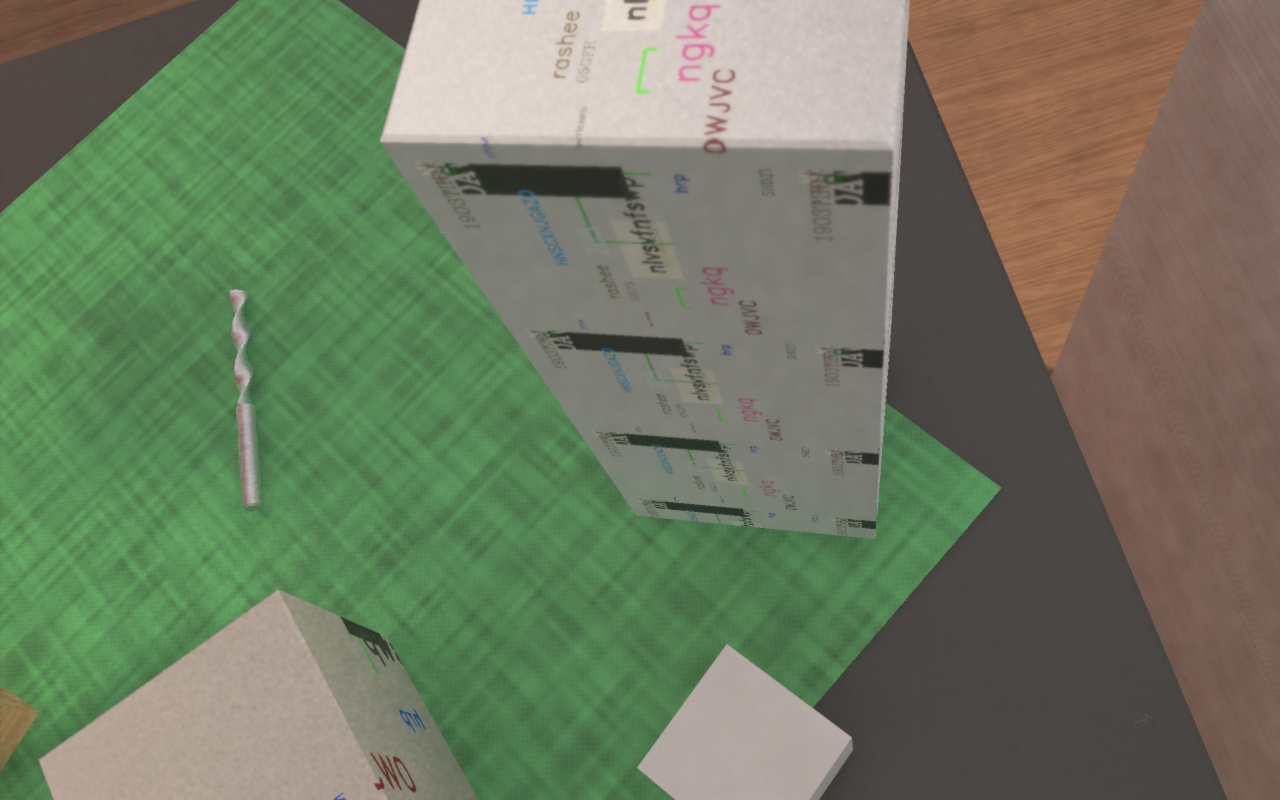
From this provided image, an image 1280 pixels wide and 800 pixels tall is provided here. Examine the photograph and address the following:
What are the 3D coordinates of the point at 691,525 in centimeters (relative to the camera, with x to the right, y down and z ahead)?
(1.6, 3.8, 32.4)

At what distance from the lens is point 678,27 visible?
15.0 centimetres

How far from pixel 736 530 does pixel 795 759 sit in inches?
3.13

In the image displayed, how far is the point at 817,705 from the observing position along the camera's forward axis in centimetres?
29.9

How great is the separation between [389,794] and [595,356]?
0.115m

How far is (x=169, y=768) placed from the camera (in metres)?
0.254

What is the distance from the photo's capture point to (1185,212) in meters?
0.712

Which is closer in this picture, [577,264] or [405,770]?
[577,264]

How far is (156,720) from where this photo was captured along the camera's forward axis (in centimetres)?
25.9

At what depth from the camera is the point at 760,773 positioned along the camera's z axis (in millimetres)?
258

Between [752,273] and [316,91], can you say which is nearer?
[752,273]

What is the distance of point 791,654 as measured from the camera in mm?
304

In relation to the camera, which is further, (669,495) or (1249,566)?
(1249,566)

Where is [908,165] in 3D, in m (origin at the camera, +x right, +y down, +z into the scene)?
(0.090, -0.079, 0.360)

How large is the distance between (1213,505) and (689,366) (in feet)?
2.379

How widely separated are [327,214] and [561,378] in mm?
204

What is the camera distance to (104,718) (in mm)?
262
